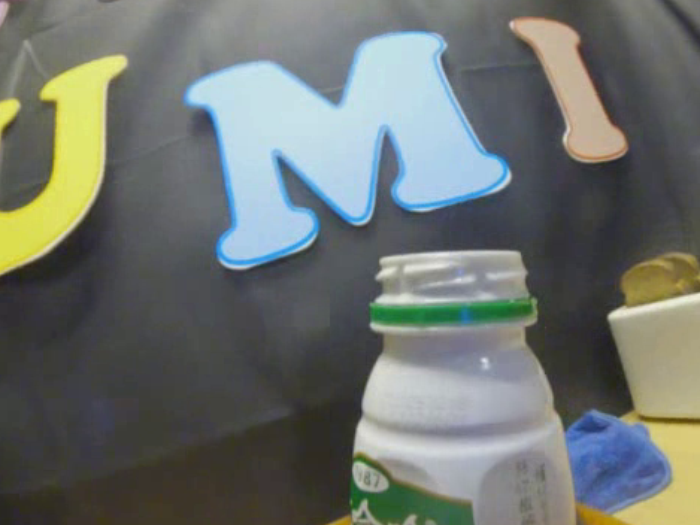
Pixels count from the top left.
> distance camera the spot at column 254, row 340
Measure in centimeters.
53.7 cm.
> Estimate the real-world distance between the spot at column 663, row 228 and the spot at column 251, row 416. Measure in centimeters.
69.5 cm.
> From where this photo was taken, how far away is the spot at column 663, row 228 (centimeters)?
66.6 cm.
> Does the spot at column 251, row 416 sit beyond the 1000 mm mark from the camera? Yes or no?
No.
